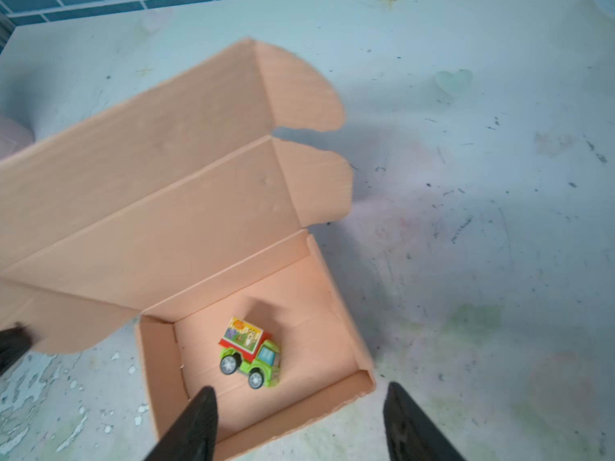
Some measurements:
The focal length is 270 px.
Input: What's the overall length of the toy truck at (250, 351) in centimeters? Format: JSON
Output: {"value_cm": 5.1}
Input: Tell me the distance from the viewpoint to the toy truck at (250, 351). I need it in centimeters. Format: JSON
Output: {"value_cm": 21.1}
Input: The box at (150, 214) is how far from the toy truck at (250, 351) in centimeters? Format: JSON
Output: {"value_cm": 12.5}
Input: I'd like the distance from the camera to the box at (150, 214). I need it in centimeters. Format: JSON
Output: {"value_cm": 13.3}
Input: How wide is the toy truck at (250, 351) from the gripper's point of view in centimeters? Format: JSON
Output: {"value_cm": 3.5}
